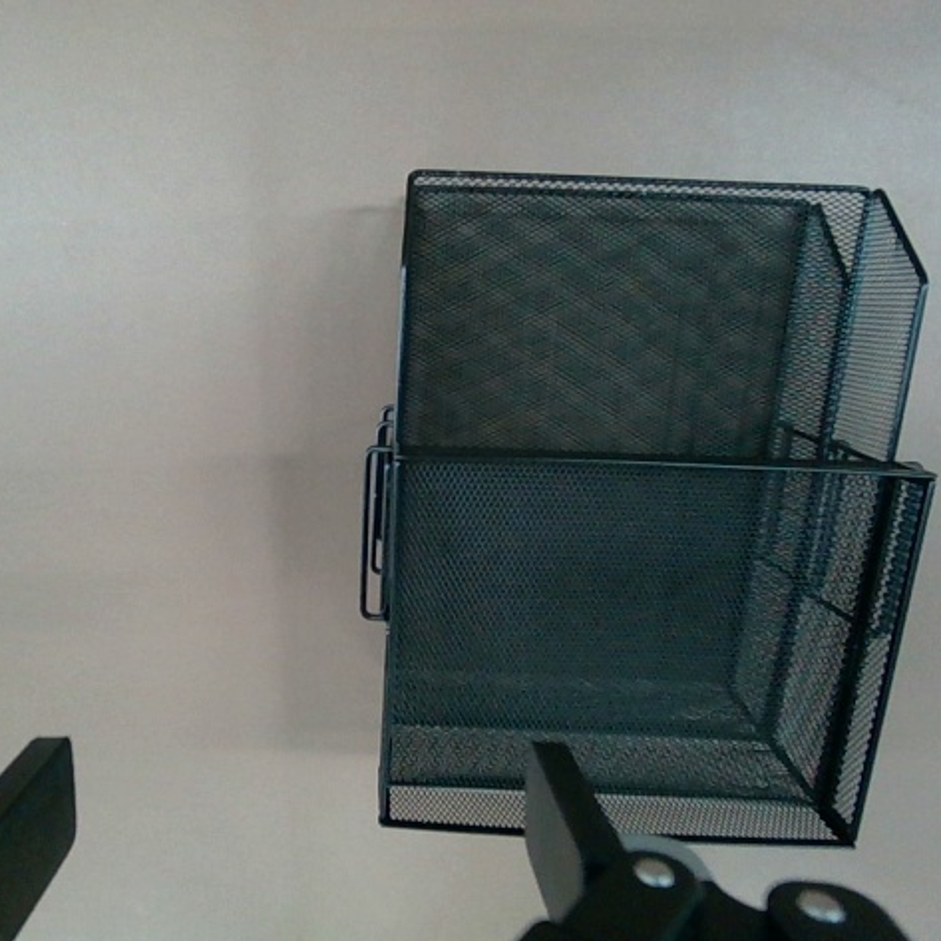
(1) Where along the depth axis is the basket @ (643, 516), counting from the camera?
Solution: Its depth is about 51 centimetres.
(2) Relative to the TCP, is the basket @ (643, 516) off to the right?
Solution: yes
